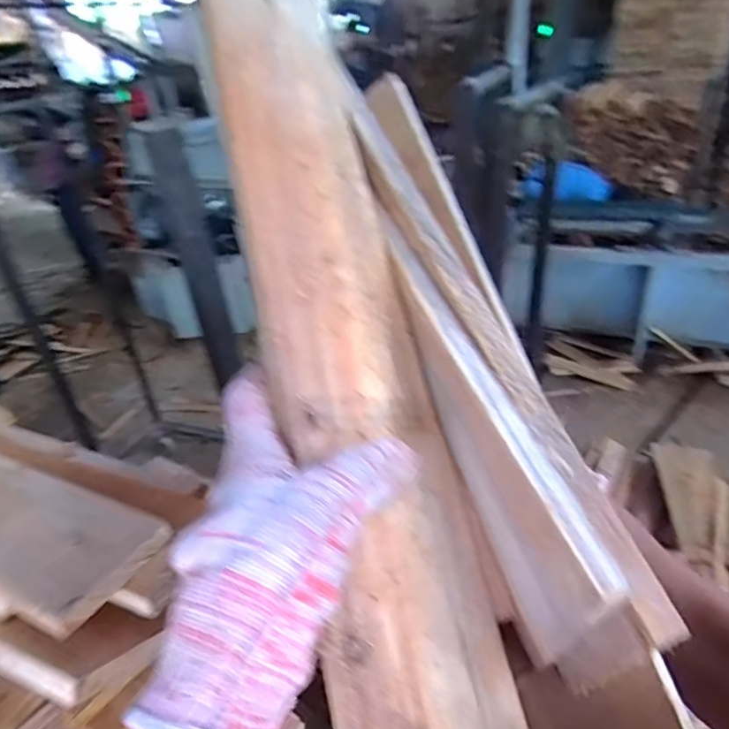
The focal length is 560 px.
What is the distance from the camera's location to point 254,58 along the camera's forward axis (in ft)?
1.167

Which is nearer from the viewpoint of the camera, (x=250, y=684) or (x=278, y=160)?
(x=250, y=684)

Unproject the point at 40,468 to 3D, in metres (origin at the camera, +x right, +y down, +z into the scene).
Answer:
(-0.239, 0.077, 0.403)

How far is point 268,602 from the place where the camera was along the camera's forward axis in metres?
0.184

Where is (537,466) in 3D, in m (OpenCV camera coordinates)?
(0.072, 0.043, 0.229)

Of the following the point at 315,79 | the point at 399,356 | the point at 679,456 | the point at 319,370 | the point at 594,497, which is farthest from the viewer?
the point at 679,456

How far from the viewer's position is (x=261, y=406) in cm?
24.8

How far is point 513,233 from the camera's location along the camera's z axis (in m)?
2.795

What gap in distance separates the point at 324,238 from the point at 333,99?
0.121 m

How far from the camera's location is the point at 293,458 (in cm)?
23.6

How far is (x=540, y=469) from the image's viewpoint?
22.8 centimetres

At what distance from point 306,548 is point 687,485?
1729 mm

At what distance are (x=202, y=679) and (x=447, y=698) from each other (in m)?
0.101

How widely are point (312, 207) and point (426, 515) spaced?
0.178m

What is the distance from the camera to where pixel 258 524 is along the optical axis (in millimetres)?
198

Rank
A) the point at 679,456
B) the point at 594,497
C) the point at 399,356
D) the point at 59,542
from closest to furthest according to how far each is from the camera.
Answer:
the point at 594,497 → the point at 399,356 → the point at 59,542 → the point at 679,456

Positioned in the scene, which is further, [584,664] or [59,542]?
[59,542]

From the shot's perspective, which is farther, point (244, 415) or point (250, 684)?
point (244, 415)

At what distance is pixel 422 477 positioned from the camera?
261 mm

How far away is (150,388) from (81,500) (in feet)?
8.133

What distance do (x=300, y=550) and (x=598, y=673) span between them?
144 millimetres

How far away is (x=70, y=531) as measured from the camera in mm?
339

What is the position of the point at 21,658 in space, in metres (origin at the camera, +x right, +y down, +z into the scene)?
(-0.185, 0.158, 0.285)
